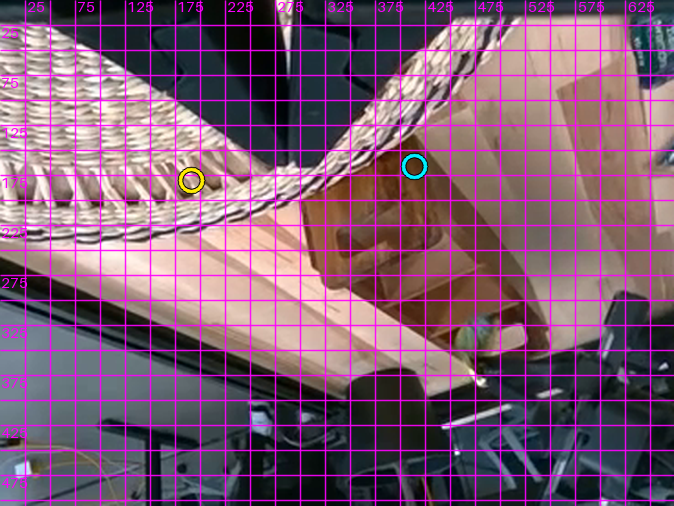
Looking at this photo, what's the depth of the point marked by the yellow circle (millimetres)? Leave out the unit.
313
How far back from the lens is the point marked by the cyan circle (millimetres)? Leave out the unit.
328
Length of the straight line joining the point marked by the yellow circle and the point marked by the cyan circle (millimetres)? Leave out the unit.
121
